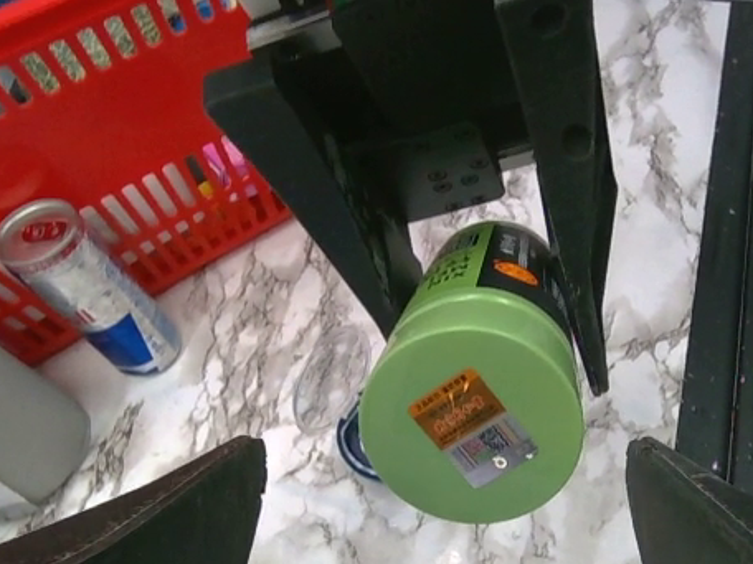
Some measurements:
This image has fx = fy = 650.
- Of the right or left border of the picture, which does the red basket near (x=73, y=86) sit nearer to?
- Left
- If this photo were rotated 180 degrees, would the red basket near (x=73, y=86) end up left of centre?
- No
